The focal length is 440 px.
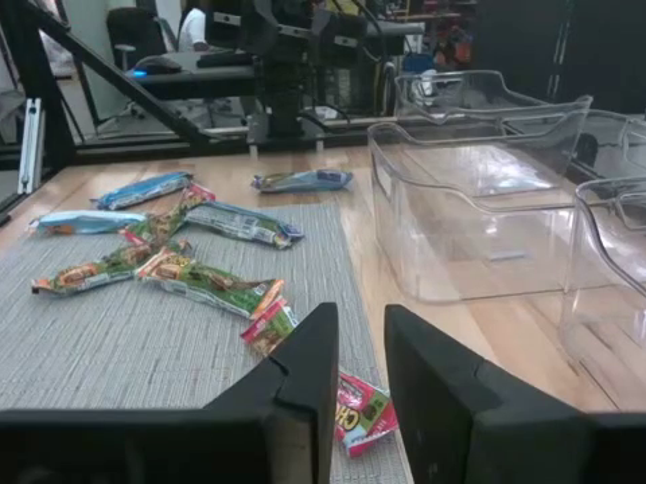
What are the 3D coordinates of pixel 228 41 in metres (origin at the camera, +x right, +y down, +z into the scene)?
(-0.112, -0.238, 0.514)

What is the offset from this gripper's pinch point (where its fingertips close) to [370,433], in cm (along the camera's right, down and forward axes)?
(1.6, 8.4, 12.5)

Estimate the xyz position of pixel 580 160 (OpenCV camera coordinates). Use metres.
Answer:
(0.349, -0.110, 0.591)

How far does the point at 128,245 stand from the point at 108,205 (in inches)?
4.33

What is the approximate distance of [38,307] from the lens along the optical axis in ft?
1.199

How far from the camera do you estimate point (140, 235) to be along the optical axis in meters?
0.456

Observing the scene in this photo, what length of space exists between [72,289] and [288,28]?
0.360 metres

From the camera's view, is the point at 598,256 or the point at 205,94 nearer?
the point at 598,256

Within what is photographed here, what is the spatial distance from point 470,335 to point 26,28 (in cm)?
69.3

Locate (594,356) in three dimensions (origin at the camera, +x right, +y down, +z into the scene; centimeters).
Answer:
(18.5, 7.8, 29.6)

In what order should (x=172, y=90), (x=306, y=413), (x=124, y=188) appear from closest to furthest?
1. (x=306, y=413)
2. (x=124, y=188)
3. (x=172, y=90)

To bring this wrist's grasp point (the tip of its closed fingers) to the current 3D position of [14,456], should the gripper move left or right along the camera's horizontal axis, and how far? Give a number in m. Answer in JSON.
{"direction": "left", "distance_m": 0.036}

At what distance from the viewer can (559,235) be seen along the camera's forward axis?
35.0cm

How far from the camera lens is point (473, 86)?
0.609 meters

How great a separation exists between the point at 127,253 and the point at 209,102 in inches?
32.51

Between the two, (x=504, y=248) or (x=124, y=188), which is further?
(x=124, y=188)

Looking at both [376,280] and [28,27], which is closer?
[376,280]

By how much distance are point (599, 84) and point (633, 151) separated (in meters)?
5.041

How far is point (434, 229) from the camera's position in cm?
35.7

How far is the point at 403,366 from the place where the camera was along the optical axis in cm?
8.8

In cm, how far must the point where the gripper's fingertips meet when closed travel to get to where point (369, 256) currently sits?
31.8

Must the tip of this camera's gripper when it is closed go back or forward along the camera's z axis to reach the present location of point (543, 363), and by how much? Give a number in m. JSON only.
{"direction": "forward", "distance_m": 0.185}

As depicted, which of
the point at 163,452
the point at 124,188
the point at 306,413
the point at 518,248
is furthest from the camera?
the point at 124,188

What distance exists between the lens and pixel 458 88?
61.7 centimetres

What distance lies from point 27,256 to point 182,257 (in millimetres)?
181

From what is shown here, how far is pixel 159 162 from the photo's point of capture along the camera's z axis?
69.6cm

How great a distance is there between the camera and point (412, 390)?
8.3 centimetres
